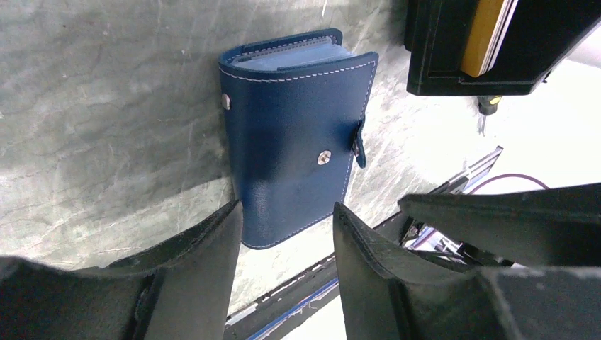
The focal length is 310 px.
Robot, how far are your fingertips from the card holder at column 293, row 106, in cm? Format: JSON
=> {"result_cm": 5.0}
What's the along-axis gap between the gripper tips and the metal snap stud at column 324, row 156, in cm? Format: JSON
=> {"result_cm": 2.6}
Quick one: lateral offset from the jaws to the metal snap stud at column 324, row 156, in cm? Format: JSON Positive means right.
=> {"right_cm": 1.9}
